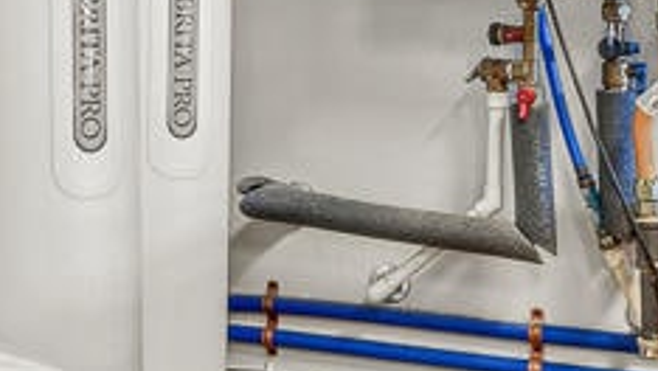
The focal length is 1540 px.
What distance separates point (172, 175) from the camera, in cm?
202.0 centimeters
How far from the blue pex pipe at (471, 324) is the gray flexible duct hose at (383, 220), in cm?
19.5 centimeters
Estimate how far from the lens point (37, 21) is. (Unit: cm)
177.8 centimeters
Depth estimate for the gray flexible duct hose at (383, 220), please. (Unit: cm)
209.1 centimeters
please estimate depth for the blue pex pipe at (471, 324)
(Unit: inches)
83.5 inches
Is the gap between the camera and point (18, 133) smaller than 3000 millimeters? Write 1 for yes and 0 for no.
1
